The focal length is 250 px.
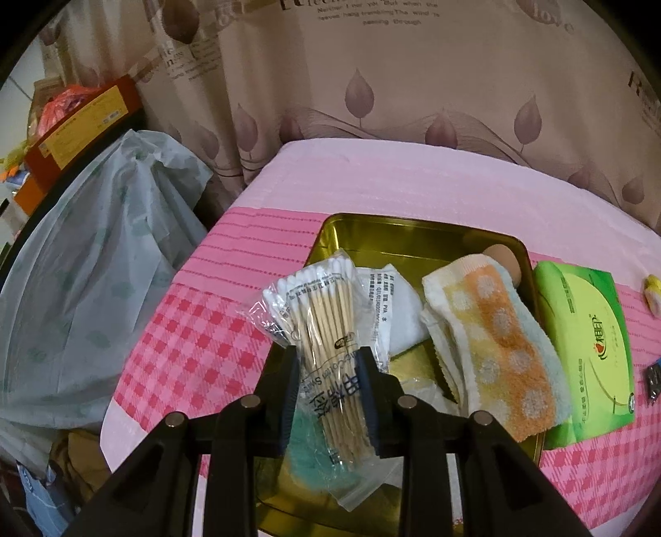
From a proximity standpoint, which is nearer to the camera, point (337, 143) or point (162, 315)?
point (162, 315)

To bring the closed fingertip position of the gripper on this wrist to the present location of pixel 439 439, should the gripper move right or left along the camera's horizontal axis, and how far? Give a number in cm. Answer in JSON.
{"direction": "right", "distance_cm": 3.2}

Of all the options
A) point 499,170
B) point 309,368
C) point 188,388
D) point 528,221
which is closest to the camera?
point 309,368

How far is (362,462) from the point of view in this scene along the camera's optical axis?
103mm

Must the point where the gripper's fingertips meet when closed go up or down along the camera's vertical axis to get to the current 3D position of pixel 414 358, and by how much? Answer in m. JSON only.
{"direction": "down", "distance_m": 0.023}

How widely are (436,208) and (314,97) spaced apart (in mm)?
303

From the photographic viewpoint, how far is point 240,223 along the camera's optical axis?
1.010 feet

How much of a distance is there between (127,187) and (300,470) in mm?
689

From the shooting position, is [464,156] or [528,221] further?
[464,156]

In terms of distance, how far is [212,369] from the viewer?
0.200 m

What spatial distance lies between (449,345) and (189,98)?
53.3cm

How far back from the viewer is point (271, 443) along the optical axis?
0.063 metres

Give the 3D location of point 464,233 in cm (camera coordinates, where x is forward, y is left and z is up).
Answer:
(18.5, -11.5, 4.1)

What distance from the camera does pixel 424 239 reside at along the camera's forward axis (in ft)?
0.679

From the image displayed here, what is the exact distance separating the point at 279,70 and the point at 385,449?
509 mm

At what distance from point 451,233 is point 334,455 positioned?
18.3 centimetres

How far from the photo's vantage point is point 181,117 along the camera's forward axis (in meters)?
0.457

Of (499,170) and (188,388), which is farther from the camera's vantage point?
(499,170)

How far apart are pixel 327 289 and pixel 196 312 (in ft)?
0.554

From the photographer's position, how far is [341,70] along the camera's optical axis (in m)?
0.304

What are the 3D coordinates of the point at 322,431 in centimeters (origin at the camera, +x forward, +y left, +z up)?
(11.4, 0.2, -7.6)

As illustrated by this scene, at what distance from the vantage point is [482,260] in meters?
0.146

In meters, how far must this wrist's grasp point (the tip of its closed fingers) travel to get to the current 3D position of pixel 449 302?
0.083

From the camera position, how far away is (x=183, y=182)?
62.1cm

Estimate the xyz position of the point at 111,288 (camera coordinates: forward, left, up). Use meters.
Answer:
(0.476, 0.553, -0.016)

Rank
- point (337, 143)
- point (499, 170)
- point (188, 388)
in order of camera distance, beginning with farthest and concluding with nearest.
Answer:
point (337, 143)
point (499, 170)
point (188, 388)

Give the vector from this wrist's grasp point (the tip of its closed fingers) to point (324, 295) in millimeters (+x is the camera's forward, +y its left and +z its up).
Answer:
(8, 1, 28)
